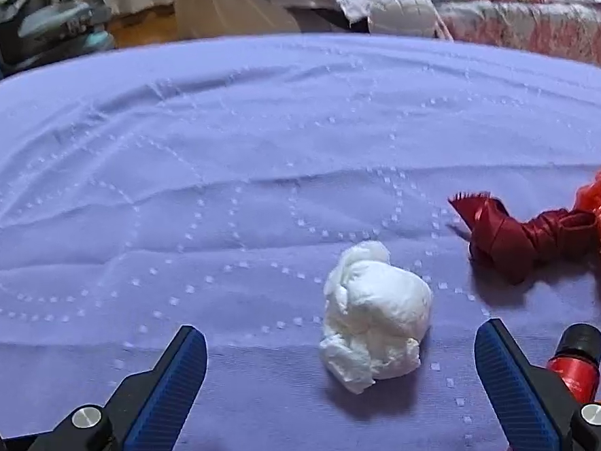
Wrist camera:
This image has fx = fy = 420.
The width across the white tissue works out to 3.6 centimeters.
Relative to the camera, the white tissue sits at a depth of 12.8 centimeters.
